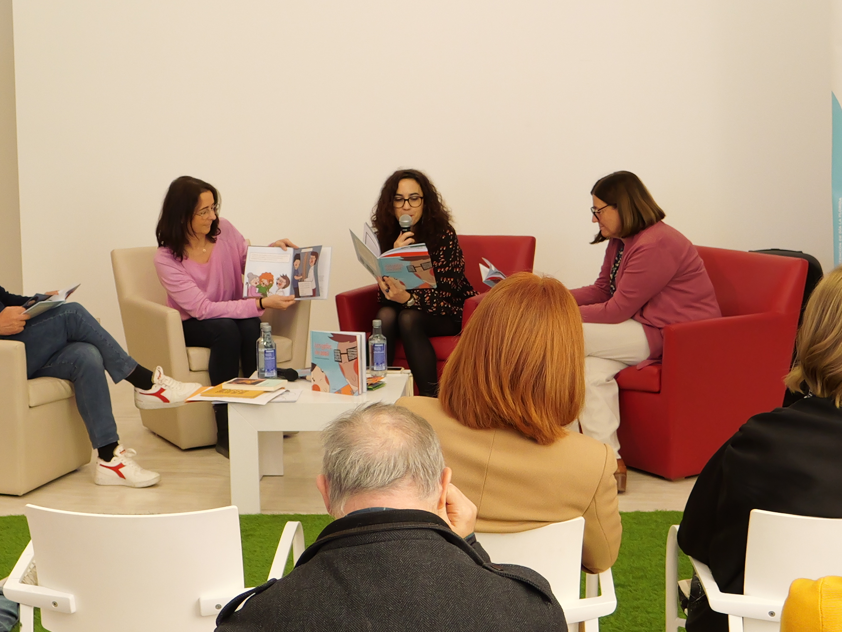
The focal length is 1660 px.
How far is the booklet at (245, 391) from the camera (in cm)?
599.2
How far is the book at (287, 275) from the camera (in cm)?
680.0
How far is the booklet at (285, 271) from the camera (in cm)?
680.0
